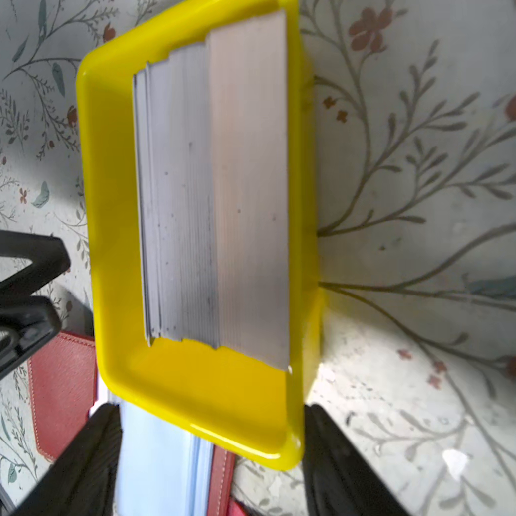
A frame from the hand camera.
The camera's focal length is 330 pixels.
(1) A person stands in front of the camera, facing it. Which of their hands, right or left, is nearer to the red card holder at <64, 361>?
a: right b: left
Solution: a: right
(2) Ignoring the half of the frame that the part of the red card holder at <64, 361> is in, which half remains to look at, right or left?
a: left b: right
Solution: b: right
